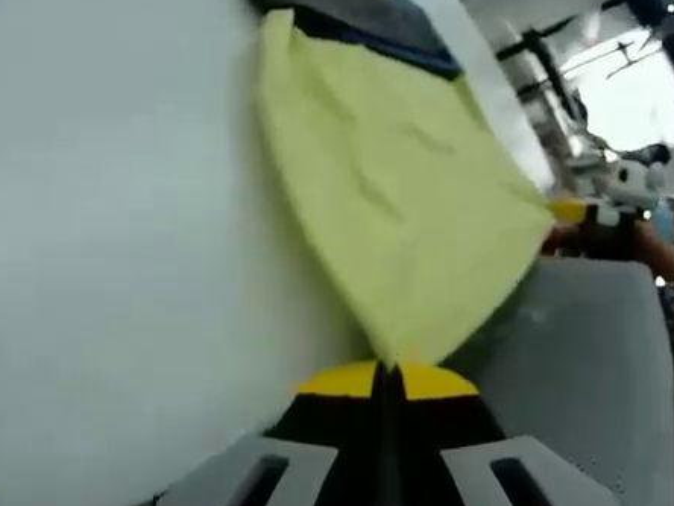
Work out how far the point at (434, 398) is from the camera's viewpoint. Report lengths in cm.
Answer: 8.6
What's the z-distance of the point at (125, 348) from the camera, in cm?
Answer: 9.6
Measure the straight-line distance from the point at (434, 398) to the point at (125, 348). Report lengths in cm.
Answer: 10.7
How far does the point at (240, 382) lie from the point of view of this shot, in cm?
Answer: 12.1
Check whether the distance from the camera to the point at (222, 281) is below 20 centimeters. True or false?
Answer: true
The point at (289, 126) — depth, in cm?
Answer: 15.5
